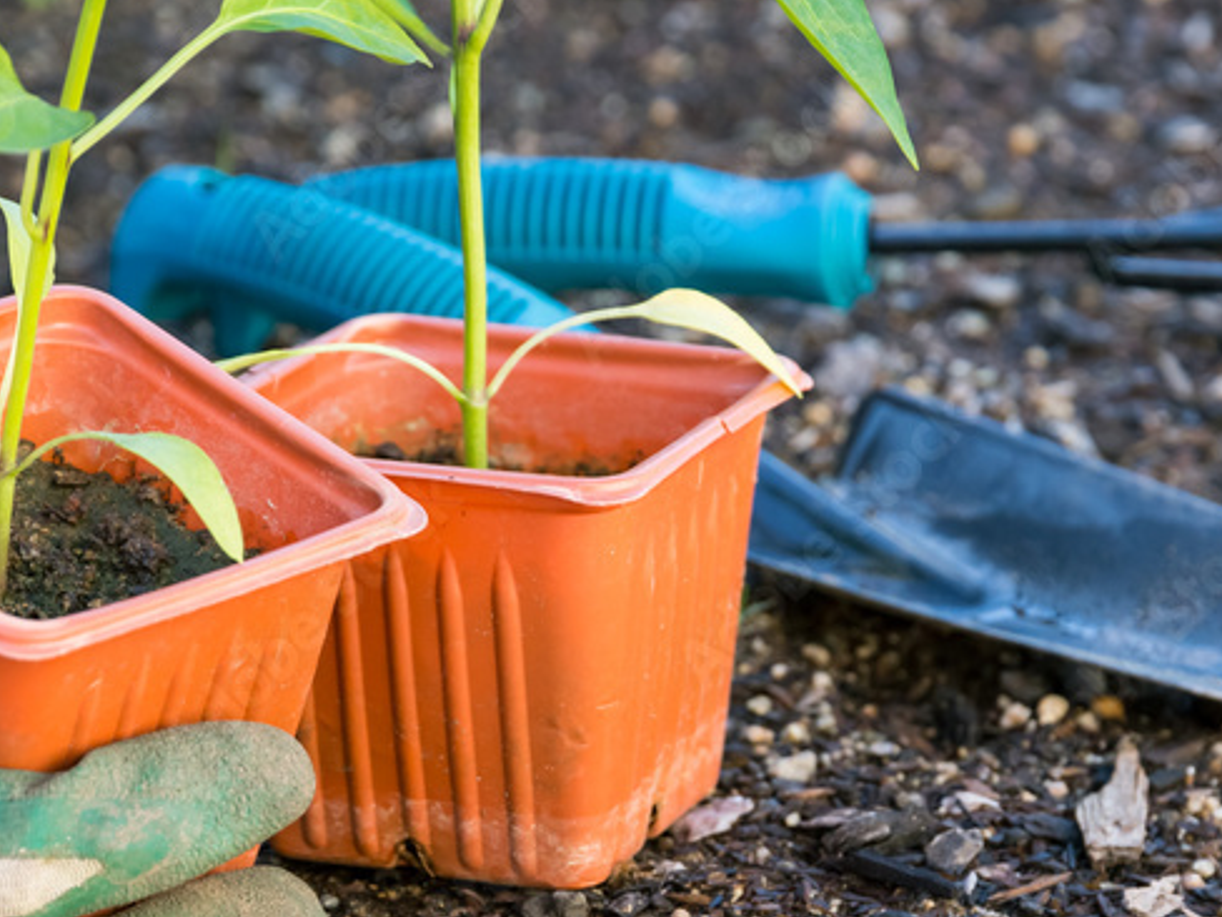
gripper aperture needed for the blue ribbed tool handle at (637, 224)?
about 2.5 cm
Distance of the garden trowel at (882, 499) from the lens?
about 69.2 cm
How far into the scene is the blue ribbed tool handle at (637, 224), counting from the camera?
about 64.2 cm
